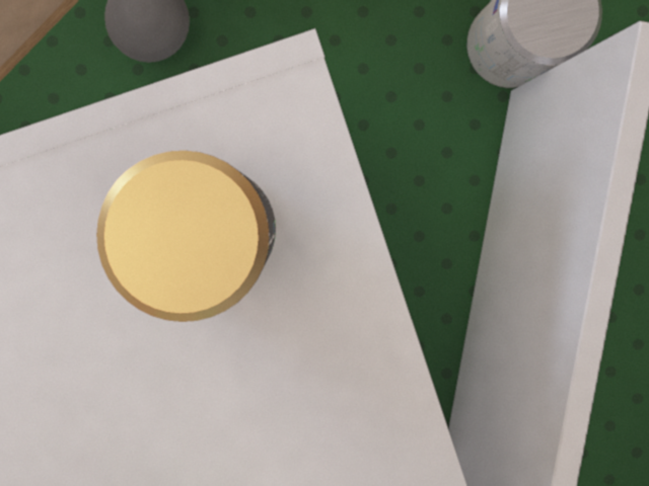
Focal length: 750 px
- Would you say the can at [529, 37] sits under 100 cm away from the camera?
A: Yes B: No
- A
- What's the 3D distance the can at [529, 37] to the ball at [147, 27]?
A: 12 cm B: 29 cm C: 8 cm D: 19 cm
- B
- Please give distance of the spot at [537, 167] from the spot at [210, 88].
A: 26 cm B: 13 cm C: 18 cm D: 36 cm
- A
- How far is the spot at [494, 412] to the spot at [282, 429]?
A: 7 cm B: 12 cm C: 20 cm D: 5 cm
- C
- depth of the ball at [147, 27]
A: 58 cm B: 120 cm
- A
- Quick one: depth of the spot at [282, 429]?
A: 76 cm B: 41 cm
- B
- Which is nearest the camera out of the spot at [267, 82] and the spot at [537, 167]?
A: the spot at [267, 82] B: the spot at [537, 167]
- A
